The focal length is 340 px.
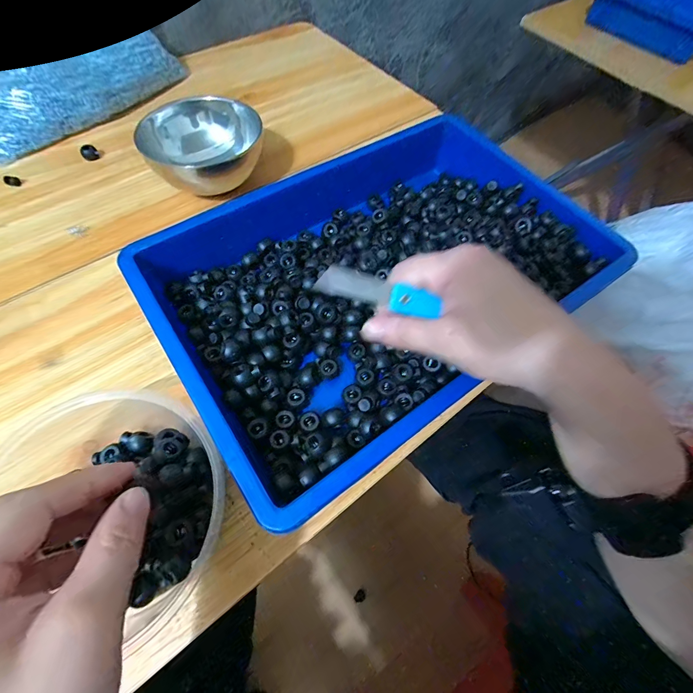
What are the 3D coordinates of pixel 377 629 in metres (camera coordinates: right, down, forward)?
(0.058, 0.537, 0.648)

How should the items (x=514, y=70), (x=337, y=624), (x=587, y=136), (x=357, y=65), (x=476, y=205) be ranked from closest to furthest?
(x=476, y=205)
(x=357, y=65)
(x=337, y=624)
(x=514, y=70)
(x=587, y=136)

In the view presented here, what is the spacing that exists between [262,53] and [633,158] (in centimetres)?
97.0

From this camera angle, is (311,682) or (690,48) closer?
(311,682)

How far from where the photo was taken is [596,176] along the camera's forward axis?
1094mm

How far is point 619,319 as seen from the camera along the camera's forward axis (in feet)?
1.458

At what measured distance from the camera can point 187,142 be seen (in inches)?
14.44

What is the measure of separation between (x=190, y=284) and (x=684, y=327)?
0.527 metres

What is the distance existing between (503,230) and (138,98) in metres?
0.491

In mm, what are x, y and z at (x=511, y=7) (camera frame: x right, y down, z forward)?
(379, -781, 786)

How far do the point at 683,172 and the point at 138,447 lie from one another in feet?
3.842

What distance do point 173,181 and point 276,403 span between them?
0.863 feet

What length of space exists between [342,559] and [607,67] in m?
1.225

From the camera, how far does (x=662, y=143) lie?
0.781 meters

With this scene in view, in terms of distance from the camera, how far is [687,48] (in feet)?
2.343

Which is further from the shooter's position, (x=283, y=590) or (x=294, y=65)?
(x=283, y=590)

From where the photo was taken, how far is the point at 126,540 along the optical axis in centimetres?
14.0

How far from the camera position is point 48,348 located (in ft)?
0.980

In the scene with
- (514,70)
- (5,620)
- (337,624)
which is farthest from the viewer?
(514,70)

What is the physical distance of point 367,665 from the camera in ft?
2.018

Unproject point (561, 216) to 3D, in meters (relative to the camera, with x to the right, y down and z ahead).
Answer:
(0.202, -0.122, 0.321)

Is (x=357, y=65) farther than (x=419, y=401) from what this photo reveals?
Yes

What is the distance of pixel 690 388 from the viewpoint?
37.0cm
